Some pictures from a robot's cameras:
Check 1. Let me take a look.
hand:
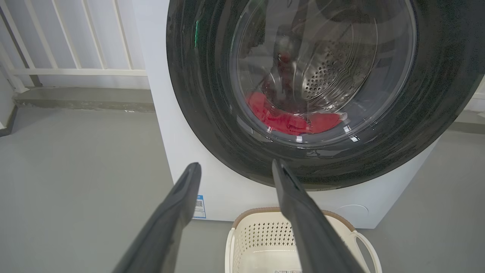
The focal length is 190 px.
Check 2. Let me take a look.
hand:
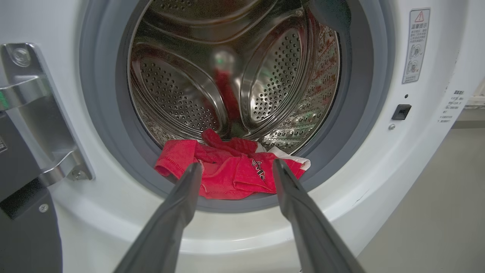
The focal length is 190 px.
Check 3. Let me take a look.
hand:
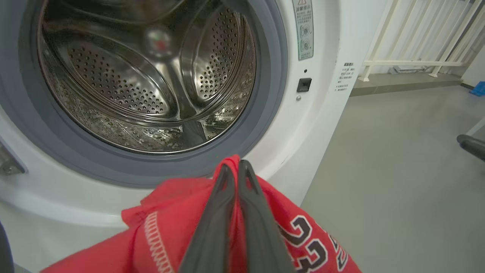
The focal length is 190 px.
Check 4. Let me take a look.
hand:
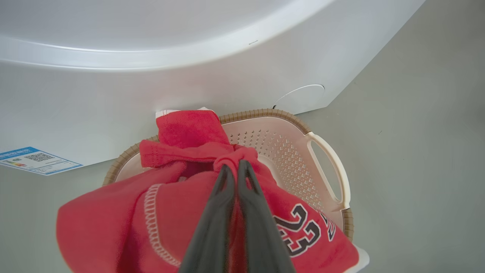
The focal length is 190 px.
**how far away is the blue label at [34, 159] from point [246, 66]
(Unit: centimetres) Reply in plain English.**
Point [246, 66] and the blue label at [34, 159] are 32.3 centimetres apart.

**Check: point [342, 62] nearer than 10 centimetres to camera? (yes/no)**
No.

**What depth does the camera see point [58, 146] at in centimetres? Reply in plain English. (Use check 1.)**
From the lens, point [58, 146] is about 81.1 centimetres away.

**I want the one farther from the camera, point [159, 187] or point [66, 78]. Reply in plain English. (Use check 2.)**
Comparing how far point [159, 187] and point [66, 78] are from the camera, the farther is point [159, 187].

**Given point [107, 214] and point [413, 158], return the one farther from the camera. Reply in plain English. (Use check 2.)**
Between point [107, 214] and point [413, 158], the one lying at greater depth is point [413, 158].

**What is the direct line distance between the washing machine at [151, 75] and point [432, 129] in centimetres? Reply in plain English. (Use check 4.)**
The straight-line distance between the washing machine at [151, 75] and point [432, 129] is 61.8 centimetres.

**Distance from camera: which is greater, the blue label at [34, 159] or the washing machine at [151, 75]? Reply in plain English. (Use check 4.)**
Comparing the blue label at [34, 159] with the washing machine at [151, 75], the object at greater depth is the blue label.

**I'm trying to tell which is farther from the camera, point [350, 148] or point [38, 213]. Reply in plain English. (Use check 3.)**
Ranking point [350, 148] and point [38, 213] by depth, the farther comes out as point [350, 148].

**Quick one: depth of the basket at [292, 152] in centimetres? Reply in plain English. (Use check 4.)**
The basket at [292, 152] has a depth from the camera of 28.3 centimetres.

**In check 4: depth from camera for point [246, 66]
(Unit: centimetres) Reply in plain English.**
The camera is separated from point [246, 66] by 21.4 centimetres.

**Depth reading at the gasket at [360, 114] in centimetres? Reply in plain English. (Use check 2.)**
The camera sees the gasket at [360, 114] at a depth of 22.6 centimetres.

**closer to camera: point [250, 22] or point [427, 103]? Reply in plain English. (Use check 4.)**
Between point [250, 22] and point [427, 103], the one closer to the camera is point [250, 22].

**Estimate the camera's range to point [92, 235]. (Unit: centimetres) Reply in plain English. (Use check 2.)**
The distance between the lens and point [92, 235] is 22.1 centimetres.

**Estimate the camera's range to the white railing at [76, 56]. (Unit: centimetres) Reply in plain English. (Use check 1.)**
The white railing at [76, 56] lies at roughly 103.5 centimetres from the camera.

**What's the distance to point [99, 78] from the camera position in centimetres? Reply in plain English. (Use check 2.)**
From the lens, point [99, 78] is about 14.9 centimetres away.

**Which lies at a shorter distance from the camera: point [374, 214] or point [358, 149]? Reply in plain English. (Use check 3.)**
Measured from the camera, the closer of point [374, 214] and point [358, 149] is point [374, 214].

